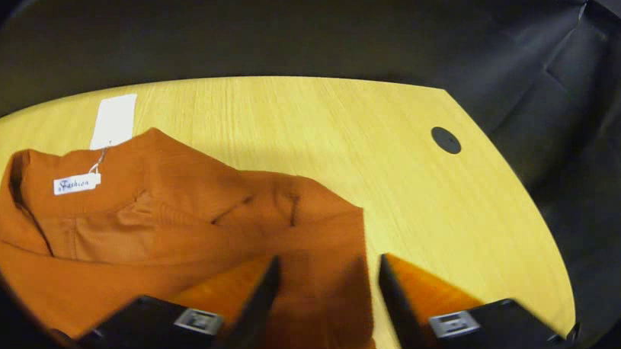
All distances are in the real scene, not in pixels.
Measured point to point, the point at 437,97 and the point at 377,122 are 18.8 cm apart.
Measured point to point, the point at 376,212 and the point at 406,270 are 11.3 cm apart.
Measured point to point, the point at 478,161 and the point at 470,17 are 27.3 cm apart.
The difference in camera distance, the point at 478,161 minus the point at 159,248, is 16.8 cm.
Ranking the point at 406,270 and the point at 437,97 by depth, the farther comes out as the point at 437,97.
